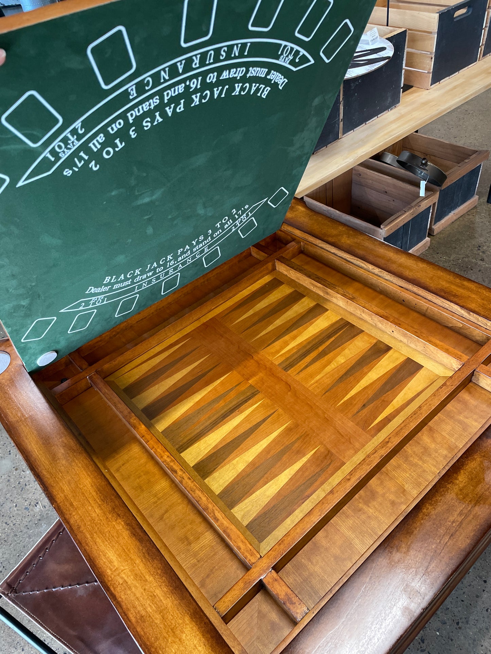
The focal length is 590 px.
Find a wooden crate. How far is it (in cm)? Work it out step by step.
Position in the image: (378, 206)
Edges: (315, 189), (428, 223)
Size in the image = √((428 − 315)² + (223 − 189)²) = 118 px
True size ≈ 32.7 cm
Distance = focal length × true size / size in the image = 590 × 32.7 / 118 = 163.5 cm
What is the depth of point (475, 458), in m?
0.745
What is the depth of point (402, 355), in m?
0.901
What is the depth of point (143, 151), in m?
0.647
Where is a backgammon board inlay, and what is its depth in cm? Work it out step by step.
Position in the image: (272, 403)
Edges: (144, 419), (442, 380)
Size in the image = √((442 − 144)² + (419 − 380)²) = 301 px
True size ≈ 44.4 cm
Distance = focal length × true size / size in the image = 590 × 44.4 / 301 = 87.0 cm
